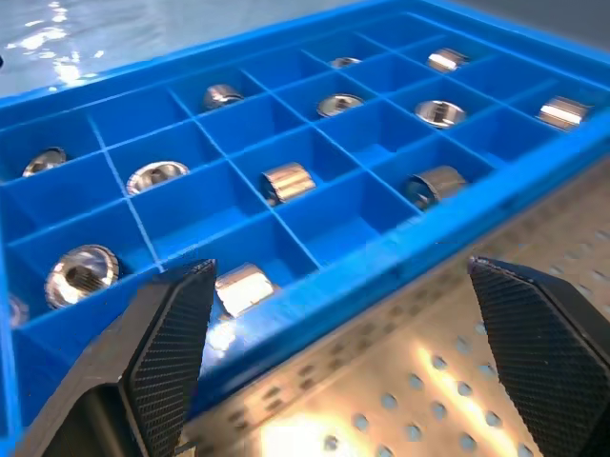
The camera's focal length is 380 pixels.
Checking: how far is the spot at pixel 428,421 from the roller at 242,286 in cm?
around 9.8 cm
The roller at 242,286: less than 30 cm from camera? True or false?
true
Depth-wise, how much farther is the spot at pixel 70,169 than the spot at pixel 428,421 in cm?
around 4.2 cm
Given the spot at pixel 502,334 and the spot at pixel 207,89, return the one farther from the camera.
the spot at pixel 207,89
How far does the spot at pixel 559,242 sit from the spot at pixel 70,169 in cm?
around 27.0 cm
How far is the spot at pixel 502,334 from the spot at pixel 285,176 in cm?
around 14.6 cm
